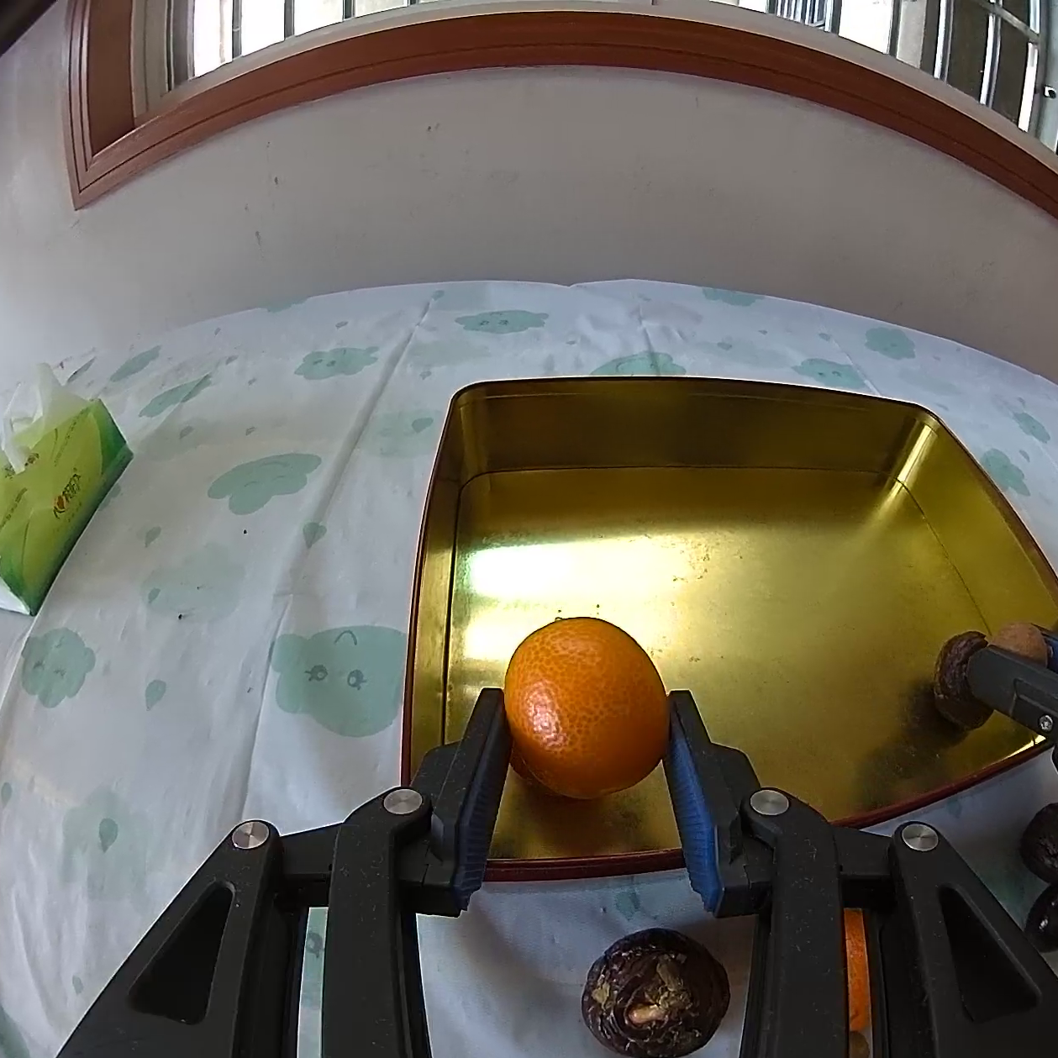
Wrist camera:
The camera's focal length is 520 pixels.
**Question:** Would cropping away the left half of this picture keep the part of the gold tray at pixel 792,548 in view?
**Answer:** yes

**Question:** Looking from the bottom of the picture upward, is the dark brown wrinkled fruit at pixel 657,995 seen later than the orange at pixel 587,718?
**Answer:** no

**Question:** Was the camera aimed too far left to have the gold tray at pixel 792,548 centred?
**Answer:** yes

